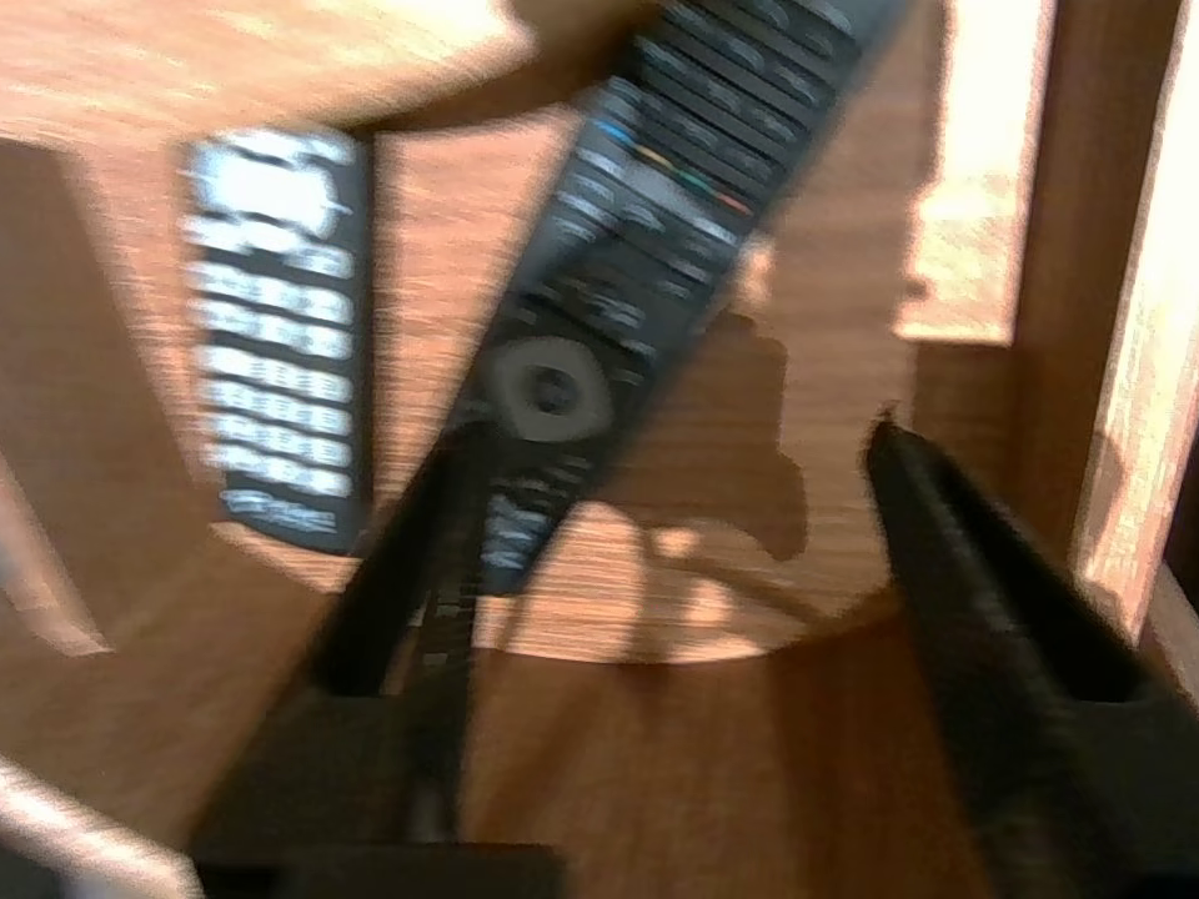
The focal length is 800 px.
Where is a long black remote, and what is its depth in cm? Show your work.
Pixel: (636, 237)
Edges: (545, 205), (714, 311)
Apparent size = √((714 - 545)² + (311 - 205)²) = 199 px
True size ≈ 4.6 cm
Distance from the camera = focal length · true size / apparent size = 800 · 4.6 / 199 = 18.5 cm
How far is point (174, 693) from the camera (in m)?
0.235
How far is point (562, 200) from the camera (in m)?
0.181
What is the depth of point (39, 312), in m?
0.214
